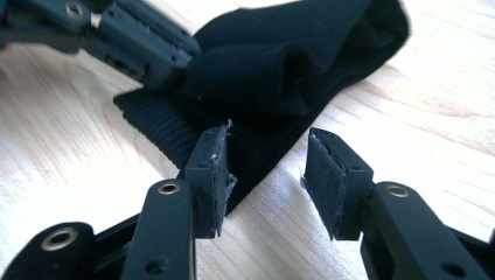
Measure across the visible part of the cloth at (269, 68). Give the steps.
Physical size ≈ 6.6 cm
Opposite edges: (220, 17), (315, 116)
Size in pixels = √((315 - 220)² + (116 - 17)²) = 137 px
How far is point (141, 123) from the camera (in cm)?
11.1
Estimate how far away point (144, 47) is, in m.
0.101
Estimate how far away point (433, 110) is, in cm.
13.6
